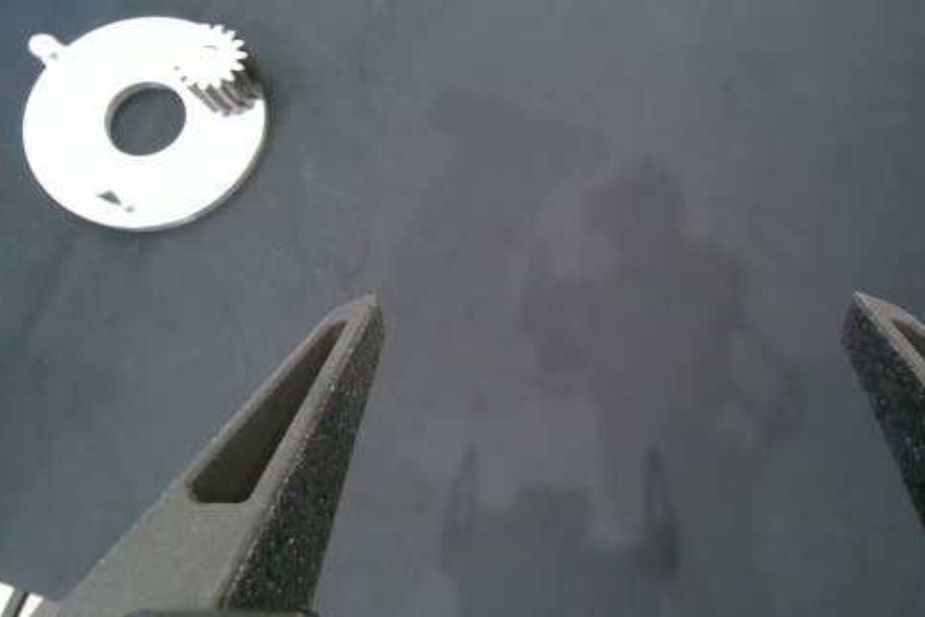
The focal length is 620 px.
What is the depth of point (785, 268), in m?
0.375
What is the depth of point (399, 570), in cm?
33.4
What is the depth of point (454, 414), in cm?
35.2
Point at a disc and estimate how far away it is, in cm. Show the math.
Position in the image: (73, 171)
Opposite edges: (23, 124), (266, 124)
Size in pixels = 266 - 23 = 243 px
Actual size ≈ 14.4 cm
Depth = focal length · actual size / size in pixels = 620 · 14.4 / 243 = 36.7 cm
